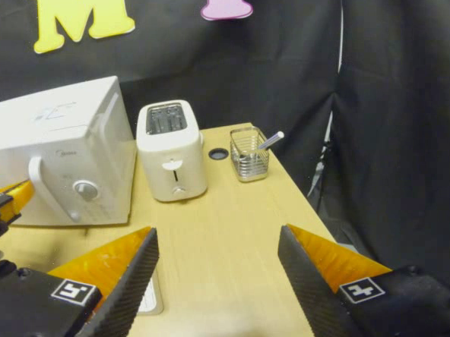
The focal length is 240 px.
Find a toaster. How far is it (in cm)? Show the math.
Position in the image: (172, 149)
Edges: (138, 156), (202, 146)
Size in pixels = sqrt((202 - 138)**2 + (156 - 146)**2) = 65 px
Real size ~ 12.4 cm
Depth = focal length * real size / size in pixels = 240 * 12.4 / 65 = 45.8 cm
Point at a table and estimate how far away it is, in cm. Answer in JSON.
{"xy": [213, 283], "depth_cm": 32.8}
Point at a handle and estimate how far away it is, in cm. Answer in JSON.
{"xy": [44, 190], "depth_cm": 32.4}
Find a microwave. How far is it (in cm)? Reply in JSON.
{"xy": [54, 149], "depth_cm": 32.1}
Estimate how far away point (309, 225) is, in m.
0.405
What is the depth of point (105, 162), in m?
0.390
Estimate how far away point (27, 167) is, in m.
0.328
